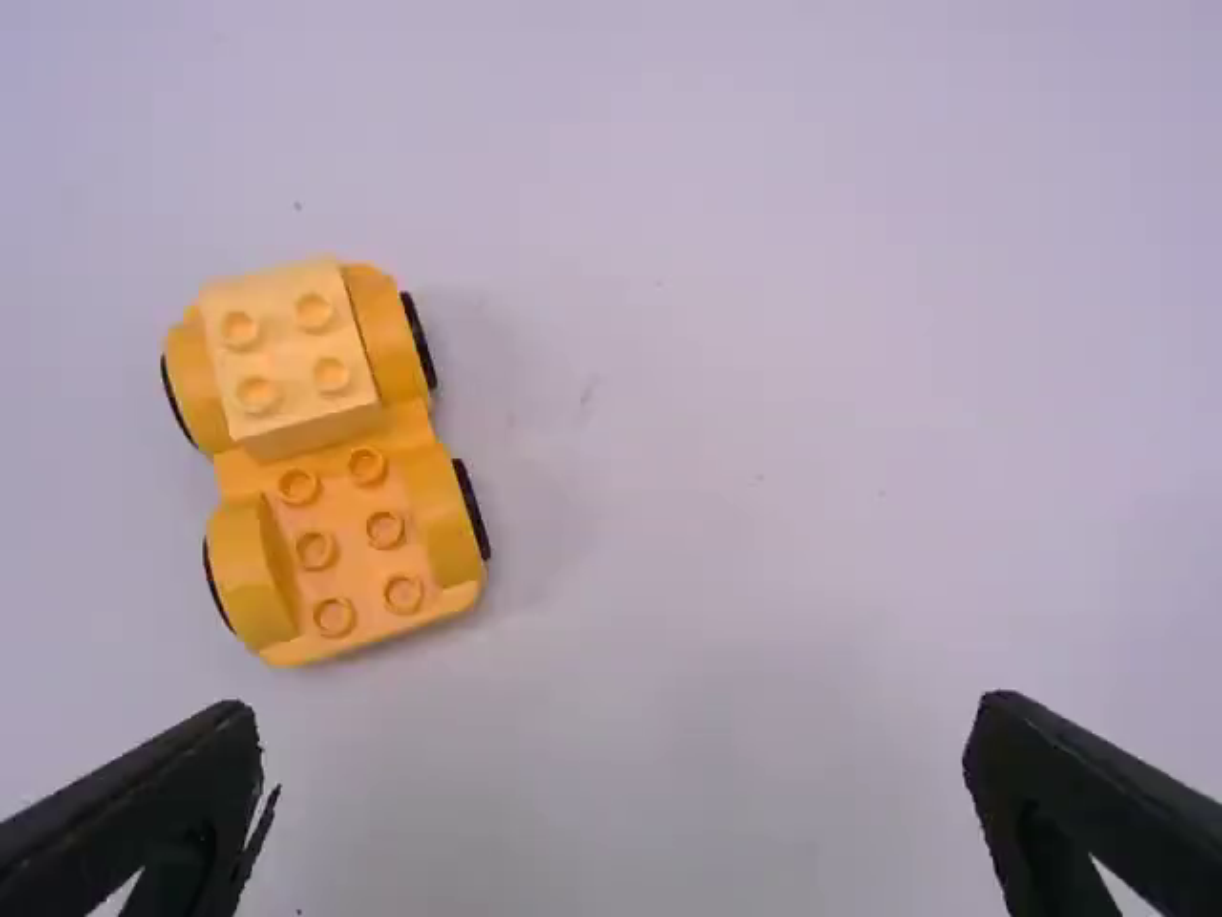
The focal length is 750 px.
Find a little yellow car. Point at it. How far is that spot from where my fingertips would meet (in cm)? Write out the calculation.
Where the fingertips would meet: pixel (618, 742), depth ≈ 9.5 cm
Little yellow car: pixel (354, 528), depth ≈ 17.4 cm
Forward = object depth − fingertip depth = 17.4 − 9.5 = 7.9 cm
Right of the fingertips ≈ -6.1 cm
Down from the fingertips ≈ -2.1 cm
Straight-line distance = √(forward² + right² + down²) = √(7.9² + (-6.1)² + (-2.1)²) = 10.2 cm
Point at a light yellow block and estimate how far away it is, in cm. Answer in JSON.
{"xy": [294, 363], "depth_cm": 16.6}
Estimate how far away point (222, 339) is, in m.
0.163
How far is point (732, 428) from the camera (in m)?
0.217
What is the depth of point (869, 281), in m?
0.238
